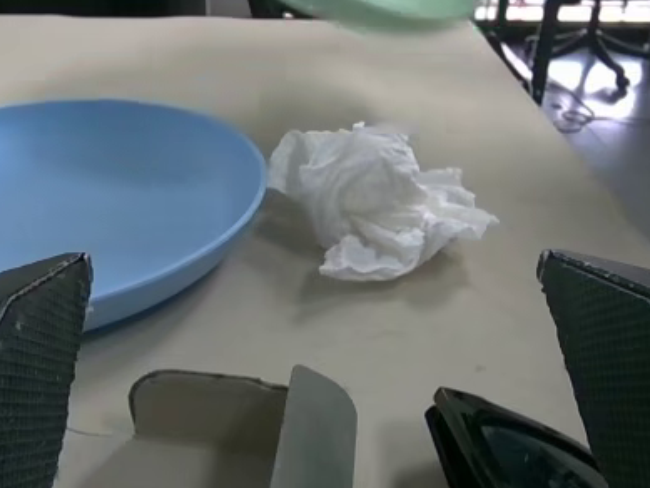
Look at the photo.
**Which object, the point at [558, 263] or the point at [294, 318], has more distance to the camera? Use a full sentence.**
Comparing the point at [558, 263] with the point at [294, 318], the object at greater depth is the point at [294, 318].

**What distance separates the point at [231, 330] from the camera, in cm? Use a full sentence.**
The estimated depth of the point at [231, 330] from the camera is 22.2 cm.

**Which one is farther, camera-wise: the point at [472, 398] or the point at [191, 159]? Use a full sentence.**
Measured from the camera, the farther of the point at [472, 398] and the point at [191, 159] is the point at [191, 159].

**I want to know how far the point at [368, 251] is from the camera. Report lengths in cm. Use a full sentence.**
The picture puts the point at [368, 251] at a depth of 25.7 cm.

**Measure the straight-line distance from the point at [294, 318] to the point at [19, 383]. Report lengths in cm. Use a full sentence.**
The 3D distance between the point at [294, 318] and the point at [19, 383] comes to 15.9 cm.

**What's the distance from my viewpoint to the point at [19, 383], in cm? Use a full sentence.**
The picture puts the point at [19, 383] at a depth of 7.2 cm.

